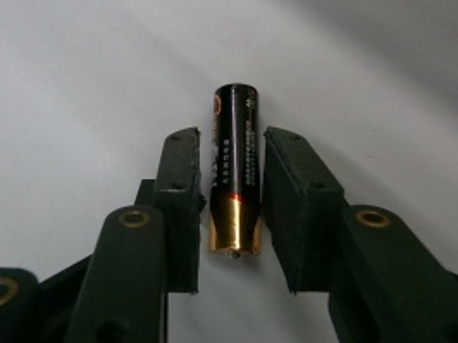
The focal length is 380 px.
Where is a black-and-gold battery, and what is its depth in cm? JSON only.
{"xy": [233, 169], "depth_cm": 9.5}
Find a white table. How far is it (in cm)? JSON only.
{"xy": [9, 59], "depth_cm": 13.3}
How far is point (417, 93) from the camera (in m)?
0.124
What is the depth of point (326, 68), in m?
0.129
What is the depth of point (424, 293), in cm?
5.1
